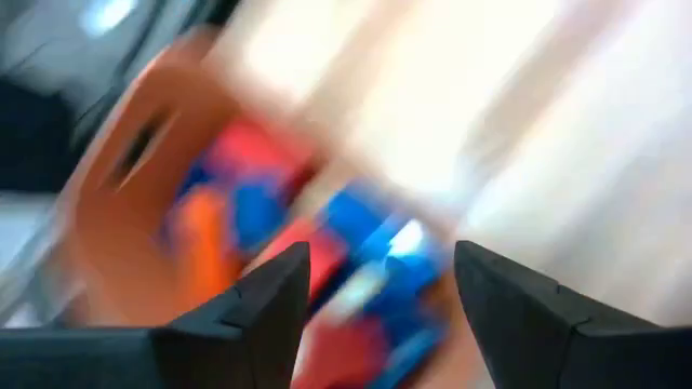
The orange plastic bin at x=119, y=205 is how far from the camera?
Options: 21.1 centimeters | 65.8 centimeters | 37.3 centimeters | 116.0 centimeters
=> 21.1 centimeters
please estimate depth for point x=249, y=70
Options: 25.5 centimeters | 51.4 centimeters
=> 25.5 centimeters
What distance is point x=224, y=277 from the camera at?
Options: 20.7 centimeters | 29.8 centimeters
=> 20.7 centimeters
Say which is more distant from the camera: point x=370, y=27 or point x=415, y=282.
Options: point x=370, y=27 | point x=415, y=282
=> point x=370, y=27
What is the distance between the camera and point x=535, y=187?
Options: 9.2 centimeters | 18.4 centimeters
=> 18.4 centimeters
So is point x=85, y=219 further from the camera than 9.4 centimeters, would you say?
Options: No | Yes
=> Yes
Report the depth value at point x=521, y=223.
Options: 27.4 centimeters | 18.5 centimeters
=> 18.5 centimeters
